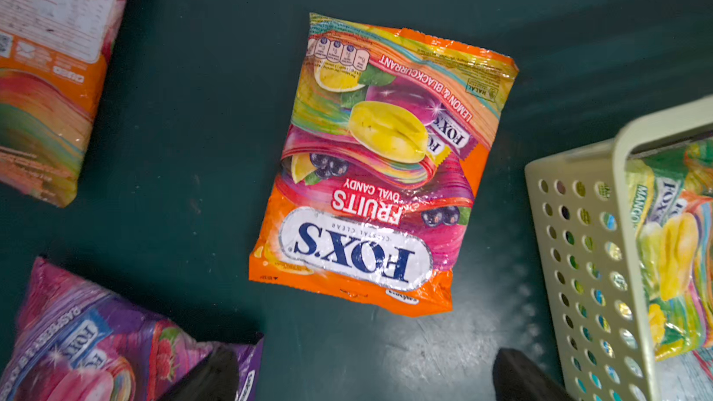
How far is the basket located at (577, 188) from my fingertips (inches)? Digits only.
5.8

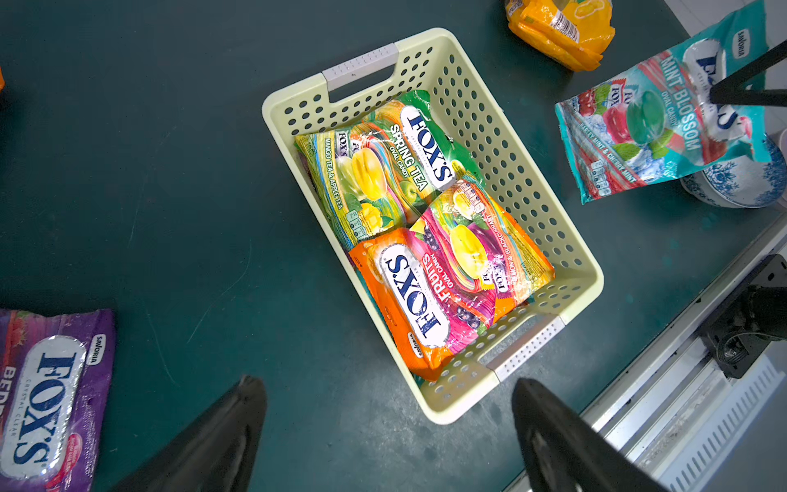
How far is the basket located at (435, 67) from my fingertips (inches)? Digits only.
12.7

